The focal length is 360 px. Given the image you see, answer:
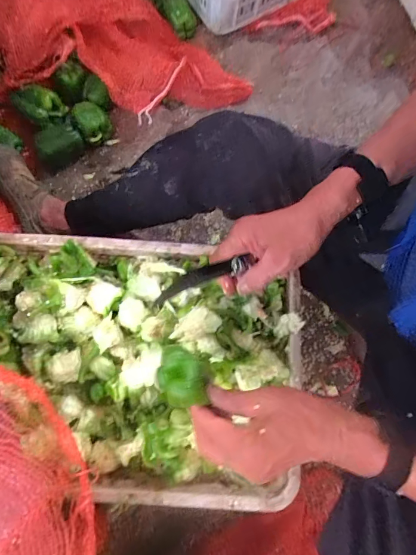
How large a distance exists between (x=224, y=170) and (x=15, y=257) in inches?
13.55

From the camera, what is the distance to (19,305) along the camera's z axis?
523 millimetres

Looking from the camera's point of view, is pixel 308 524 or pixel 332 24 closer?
pixel 308 524

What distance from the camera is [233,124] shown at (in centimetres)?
50.8

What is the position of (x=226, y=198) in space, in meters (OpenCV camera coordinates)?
(0.028, -0.121, 0.542)

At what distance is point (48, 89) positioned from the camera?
31.85 inches

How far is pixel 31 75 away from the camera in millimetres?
786

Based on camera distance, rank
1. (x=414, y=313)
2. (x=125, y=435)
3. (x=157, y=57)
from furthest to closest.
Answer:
(x=157, y=57) → (x=125, y=435) → (x=414, y=313)

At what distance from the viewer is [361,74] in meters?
0.92

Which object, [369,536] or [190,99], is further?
[190,99]

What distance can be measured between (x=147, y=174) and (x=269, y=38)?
1.932 ft

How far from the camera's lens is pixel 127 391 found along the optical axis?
50.5cm

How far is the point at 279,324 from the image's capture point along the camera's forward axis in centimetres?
52.7

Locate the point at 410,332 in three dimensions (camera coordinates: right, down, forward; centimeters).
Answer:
(23.1, 6.2, 41.9)

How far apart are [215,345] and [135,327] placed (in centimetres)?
11.5

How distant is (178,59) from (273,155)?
20.38 inches

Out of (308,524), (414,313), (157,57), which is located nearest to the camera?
(414,313)

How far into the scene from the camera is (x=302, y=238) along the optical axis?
0.40 meters

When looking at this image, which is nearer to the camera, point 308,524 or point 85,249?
point 85,249

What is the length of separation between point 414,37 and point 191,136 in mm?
796

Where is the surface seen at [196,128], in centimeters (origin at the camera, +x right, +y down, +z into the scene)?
(-1.7, -22.1, 52.4)

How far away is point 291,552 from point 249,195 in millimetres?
663

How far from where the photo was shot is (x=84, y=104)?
2.631ft
